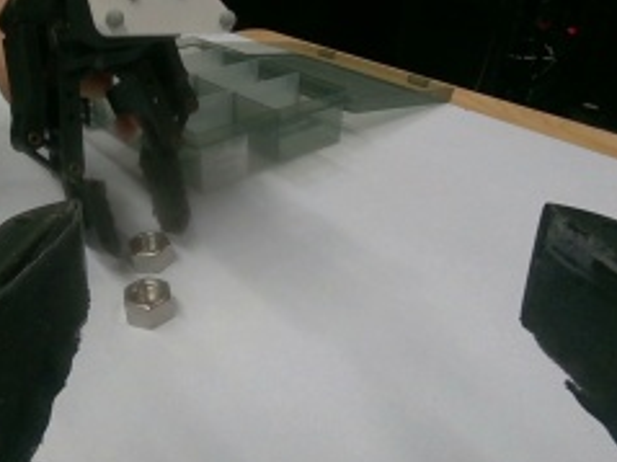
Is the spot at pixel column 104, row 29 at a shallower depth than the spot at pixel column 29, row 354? no
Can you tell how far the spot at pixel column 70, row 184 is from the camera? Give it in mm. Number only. 243
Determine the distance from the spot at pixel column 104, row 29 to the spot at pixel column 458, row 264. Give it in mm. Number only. 201
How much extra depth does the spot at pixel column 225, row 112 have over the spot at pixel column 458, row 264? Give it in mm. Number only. 80
